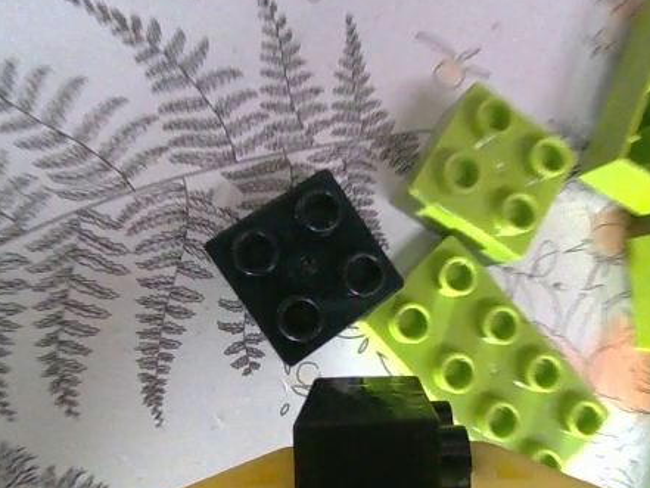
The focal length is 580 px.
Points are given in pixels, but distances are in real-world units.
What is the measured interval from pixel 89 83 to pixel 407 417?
11.2 centimetres

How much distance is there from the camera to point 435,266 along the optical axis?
0.447 ft

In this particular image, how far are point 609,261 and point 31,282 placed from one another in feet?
0.481

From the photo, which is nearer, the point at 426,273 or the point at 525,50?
the point at 426,273

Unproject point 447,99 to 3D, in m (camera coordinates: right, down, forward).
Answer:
(0.033, -0.039, 0.154)

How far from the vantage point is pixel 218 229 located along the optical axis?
0.140 metres

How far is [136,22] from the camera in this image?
5.66 inches

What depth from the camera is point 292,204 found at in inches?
4.89

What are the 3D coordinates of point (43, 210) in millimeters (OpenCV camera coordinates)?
(-63, -7, 135)

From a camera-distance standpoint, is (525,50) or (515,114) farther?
(525,50)

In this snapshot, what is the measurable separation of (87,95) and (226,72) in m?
0.032

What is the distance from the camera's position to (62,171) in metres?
0.136

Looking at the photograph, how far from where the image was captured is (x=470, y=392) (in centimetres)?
13.3

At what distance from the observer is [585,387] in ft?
0.454

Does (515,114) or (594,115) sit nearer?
(515,114)

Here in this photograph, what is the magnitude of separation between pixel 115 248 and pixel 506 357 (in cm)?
9.6

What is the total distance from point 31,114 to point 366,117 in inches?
3.08

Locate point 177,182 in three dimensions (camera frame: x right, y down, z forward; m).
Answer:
(-0.035, -0.015, 0.140)

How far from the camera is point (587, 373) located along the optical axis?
15.0cm

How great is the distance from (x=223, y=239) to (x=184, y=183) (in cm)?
2.6

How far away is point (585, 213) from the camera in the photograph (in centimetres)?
15.6
